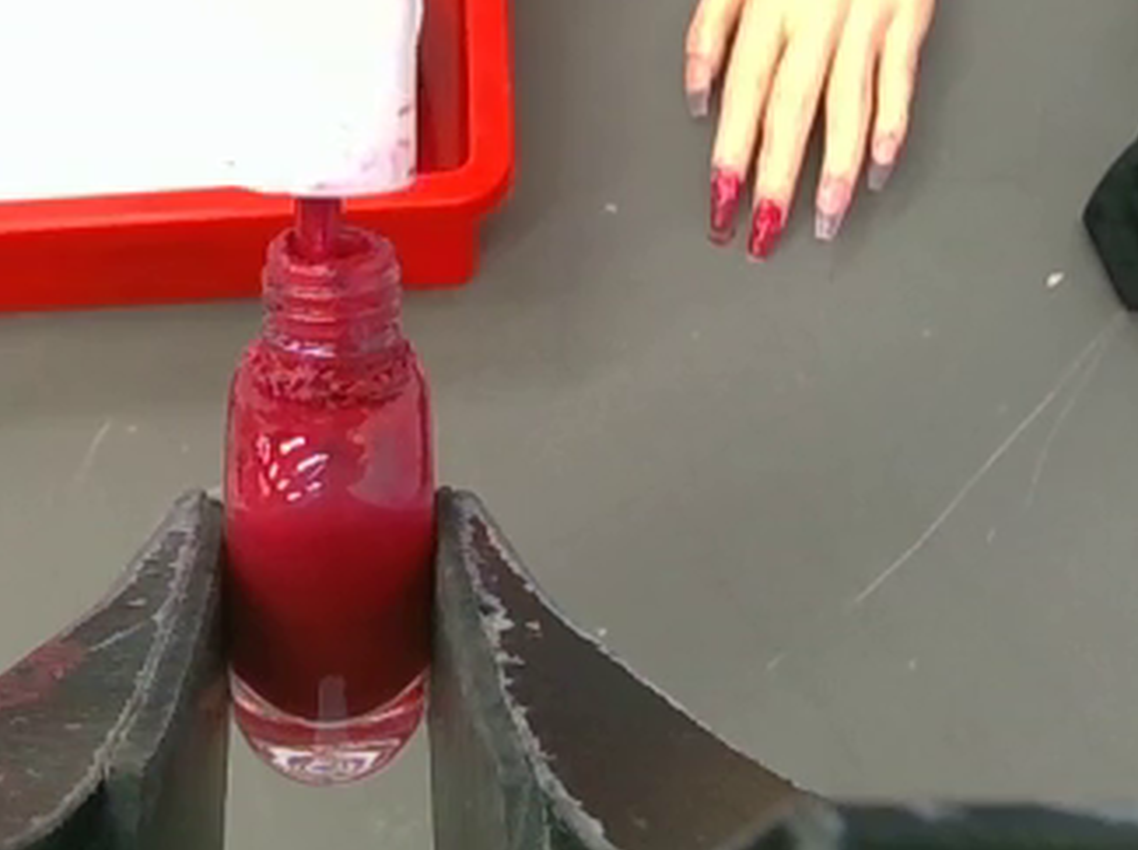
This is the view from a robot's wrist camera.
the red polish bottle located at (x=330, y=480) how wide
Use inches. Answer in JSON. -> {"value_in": 0.7}
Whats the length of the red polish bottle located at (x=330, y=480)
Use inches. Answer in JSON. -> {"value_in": 2.2}
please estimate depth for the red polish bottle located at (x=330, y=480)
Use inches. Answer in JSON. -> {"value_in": 4.6}
